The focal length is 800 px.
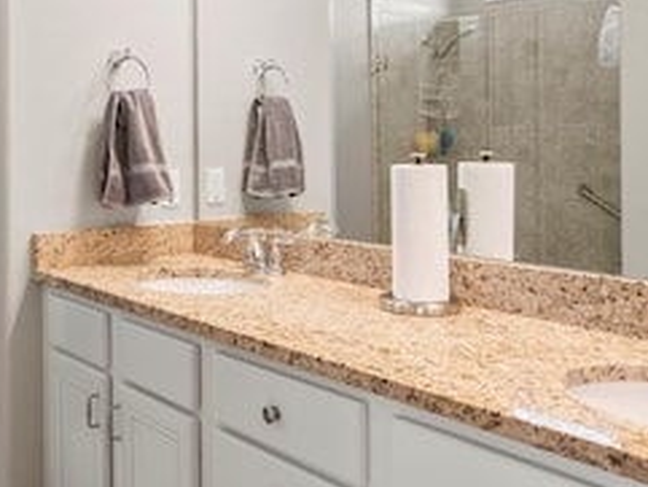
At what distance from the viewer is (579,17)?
1.67 meters

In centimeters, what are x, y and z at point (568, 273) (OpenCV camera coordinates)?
(48, 5, 173)

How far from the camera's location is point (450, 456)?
1.25 m

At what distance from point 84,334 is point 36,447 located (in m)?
0.48

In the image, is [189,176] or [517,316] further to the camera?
[189,176]

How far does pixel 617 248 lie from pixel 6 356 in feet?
5.15

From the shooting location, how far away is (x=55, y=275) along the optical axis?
2.14m

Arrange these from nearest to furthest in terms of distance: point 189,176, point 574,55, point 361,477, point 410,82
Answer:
1. point 361,477
2. point 574,55
3. point 410,82
4. point 189,176

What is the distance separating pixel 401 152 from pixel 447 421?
918 millimetres

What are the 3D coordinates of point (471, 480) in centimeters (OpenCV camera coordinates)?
(20, 32, 122)

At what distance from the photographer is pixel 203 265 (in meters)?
2.37

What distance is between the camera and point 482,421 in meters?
1.18

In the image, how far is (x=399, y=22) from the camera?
1997 mm

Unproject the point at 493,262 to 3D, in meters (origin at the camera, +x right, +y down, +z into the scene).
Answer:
(0.36, 0.03, 1.86)

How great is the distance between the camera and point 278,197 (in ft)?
8.10

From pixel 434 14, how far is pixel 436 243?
1.78 ft

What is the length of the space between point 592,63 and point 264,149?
1095 millimetres

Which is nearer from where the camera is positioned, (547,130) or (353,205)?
(547,130)

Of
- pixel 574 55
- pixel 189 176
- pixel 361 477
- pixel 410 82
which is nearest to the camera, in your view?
pixel 361 477

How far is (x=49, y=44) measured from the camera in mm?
2151

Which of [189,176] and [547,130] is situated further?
[189,176]

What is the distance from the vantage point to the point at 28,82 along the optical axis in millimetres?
2121

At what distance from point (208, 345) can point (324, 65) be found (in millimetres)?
942
